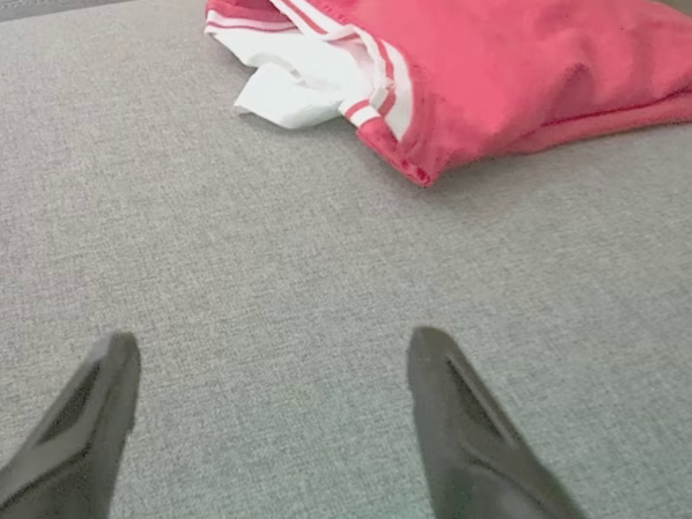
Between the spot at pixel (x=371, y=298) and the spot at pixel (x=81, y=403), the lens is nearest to the spot at pixel (x=81, y=403).
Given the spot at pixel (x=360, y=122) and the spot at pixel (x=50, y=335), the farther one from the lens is the spot at pixel (x=360, y=122).
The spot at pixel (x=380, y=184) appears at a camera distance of 26 cm.
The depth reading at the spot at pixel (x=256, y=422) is 18 cm.
